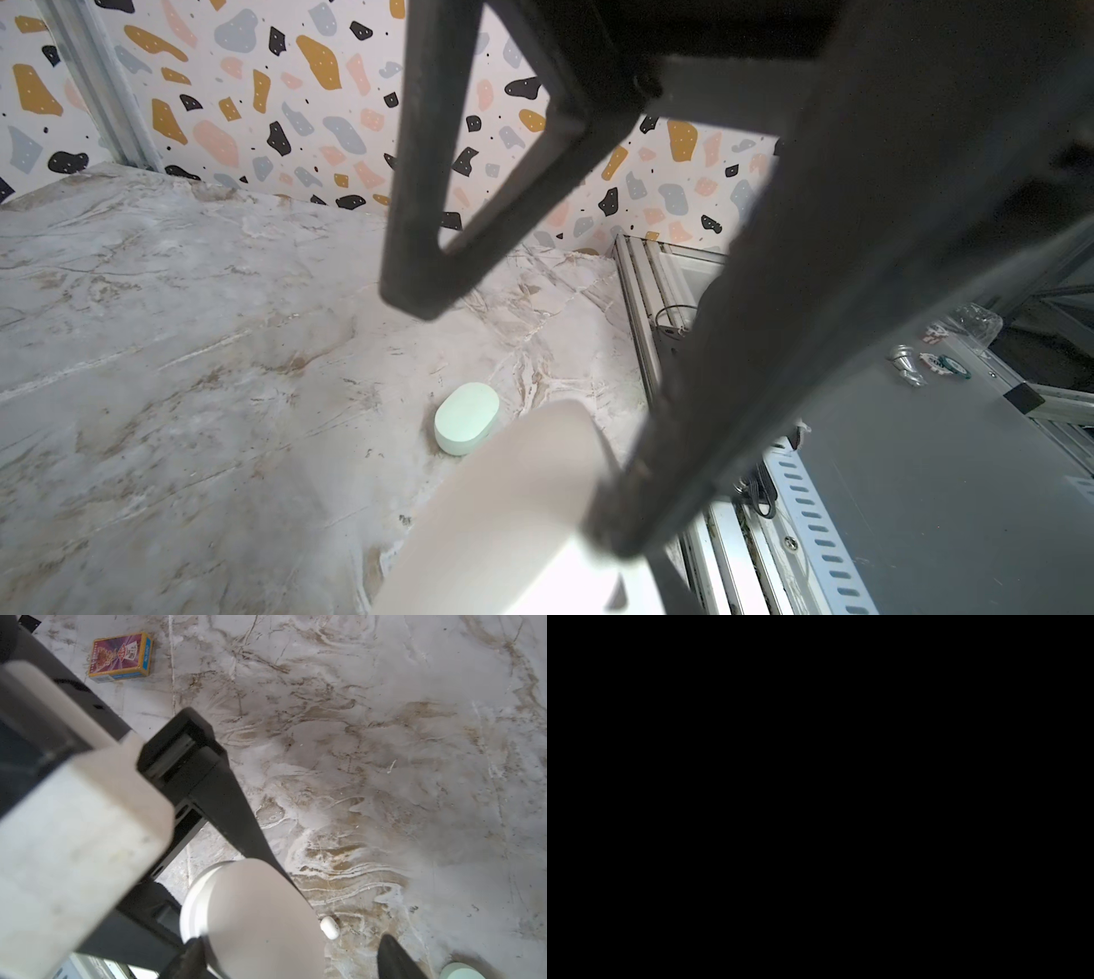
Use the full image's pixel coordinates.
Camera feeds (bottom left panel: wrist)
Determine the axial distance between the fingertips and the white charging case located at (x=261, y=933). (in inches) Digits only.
0.5
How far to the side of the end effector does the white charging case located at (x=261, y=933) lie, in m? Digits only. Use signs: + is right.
-0.011
